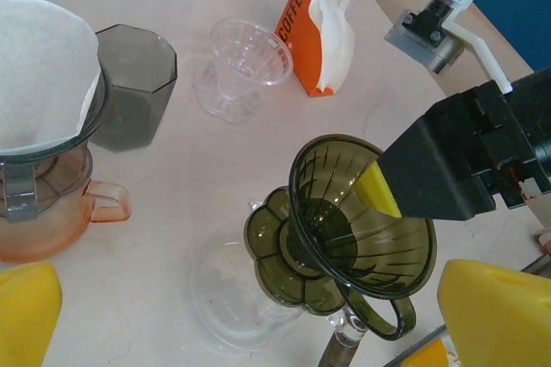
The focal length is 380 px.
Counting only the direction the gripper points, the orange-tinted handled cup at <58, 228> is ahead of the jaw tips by eighteen centimetres.
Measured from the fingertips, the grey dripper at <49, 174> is twenty-one centimetres away.
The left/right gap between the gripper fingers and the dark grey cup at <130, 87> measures ten centimetres to the left.
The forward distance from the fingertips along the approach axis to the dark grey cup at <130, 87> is twenty-four centimetres.
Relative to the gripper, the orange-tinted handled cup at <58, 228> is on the left.
